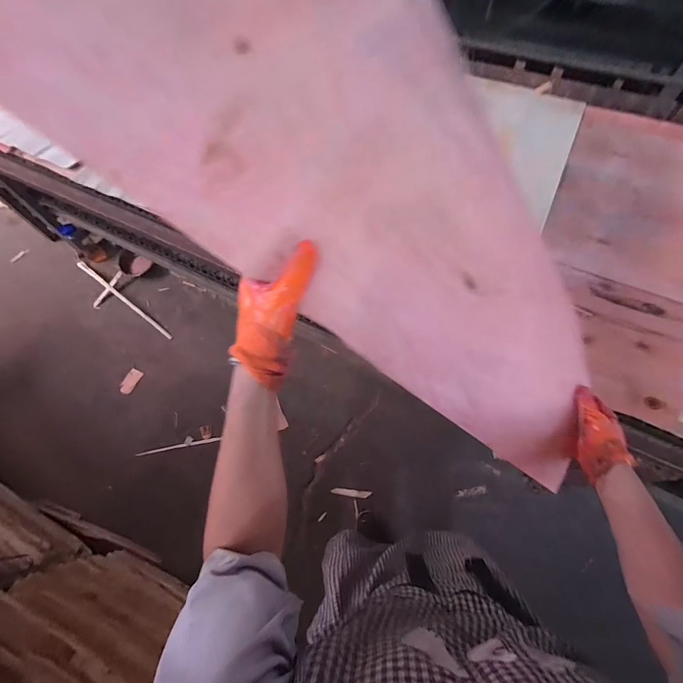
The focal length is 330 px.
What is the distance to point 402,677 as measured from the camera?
0.239 m

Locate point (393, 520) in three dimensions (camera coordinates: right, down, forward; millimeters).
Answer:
(226, 771, 1403)

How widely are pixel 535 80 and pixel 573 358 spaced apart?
1.352 metres

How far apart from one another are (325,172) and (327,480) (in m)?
1.343

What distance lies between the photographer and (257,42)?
34.3 cm

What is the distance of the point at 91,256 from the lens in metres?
2.003

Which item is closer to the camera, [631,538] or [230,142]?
[230,142]

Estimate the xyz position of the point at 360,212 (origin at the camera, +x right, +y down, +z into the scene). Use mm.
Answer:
(22, -154, 387)

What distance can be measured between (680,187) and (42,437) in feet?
8.896

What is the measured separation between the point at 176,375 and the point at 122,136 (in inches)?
65.64

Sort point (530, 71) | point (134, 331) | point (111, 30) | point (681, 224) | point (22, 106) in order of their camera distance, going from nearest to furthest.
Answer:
point (22, 106)
point (111, 30)
point (681, 224)
point (530, 71)
point (134, 331)

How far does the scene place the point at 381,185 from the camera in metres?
0.399

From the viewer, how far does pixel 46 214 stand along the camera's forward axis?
1749mm

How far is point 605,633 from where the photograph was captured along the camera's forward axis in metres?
1.089

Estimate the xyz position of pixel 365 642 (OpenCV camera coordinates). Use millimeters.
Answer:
(22, 272, 295)

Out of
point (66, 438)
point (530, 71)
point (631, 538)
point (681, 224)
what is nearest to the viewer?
point (631, 538)

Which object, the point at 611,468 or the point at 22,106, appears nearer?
the point at 22,106

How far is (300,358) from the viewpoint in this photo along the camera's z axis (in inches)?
58.86

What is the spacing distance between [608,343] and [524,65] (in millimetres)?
1236

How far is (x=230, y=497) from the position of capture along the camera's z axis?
0.347 m

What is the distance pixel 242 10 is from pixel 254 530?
21.51 inches

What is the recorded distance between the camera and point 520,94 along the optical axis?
50.46 inches
